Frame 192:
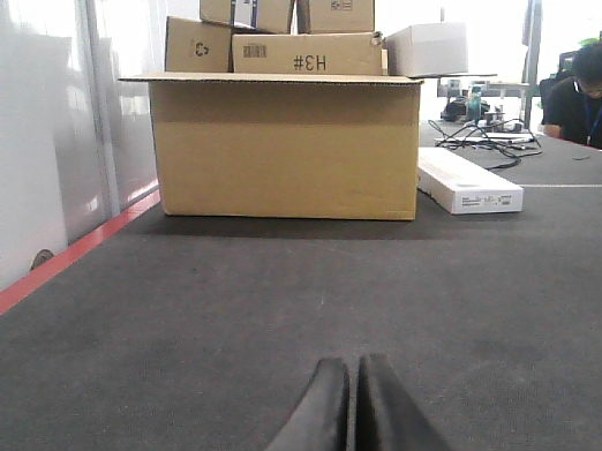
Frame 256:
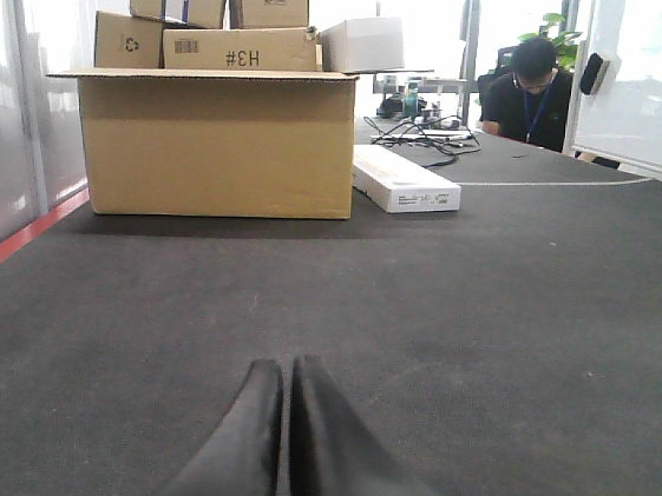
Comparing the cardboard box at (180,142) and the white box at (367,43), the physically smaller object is the white box.
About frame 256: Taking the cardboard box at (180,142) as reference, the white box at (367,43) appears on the right side in the photo.
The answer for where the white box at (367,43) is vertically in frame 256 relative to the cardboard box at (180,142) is up.
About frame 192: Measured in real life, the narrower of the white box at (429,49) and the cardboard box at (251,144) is the white box.
